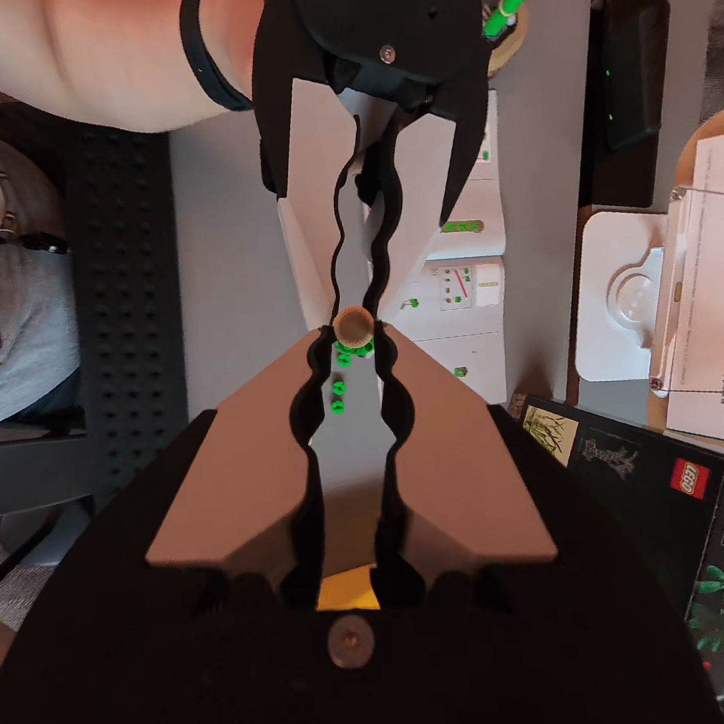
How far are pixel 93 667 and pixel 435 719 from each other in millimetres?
43

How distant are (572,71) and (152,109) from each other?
50.4 centimetres

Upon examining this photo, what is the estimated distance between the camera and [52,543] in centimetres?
104.0

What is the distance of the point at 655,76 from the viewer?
0.462 meters

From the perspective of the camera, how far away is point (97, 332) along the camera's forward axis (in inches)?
16.26

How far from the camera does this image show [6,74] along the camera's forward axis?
277 millimetres

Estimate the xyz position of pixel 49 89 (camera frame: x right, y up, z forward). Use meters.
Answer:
(-0.224, 0.196, 0.285)

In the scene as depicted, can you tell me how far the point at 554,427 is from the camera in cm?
46.0

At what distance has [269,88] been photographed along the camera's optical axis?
0.461ft

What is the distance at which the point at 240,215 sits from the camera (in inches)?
17.57

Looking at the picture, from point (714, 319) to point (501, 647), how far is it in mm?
470

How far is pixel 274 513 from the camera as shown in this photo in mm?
70

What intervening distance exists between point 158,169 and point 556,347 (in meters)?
0.524

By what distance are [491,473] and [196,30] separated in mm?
257

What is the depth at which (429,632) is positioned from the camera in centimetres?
5.1

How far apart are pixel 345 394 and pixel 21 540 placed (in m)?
1.157

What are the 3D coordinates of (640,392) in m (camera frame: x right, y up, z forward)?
(0.407, -0.045, 0.582)

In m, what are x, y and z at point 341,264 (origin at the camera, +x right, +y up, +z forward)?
(-0.024, 0.117, 0.477)
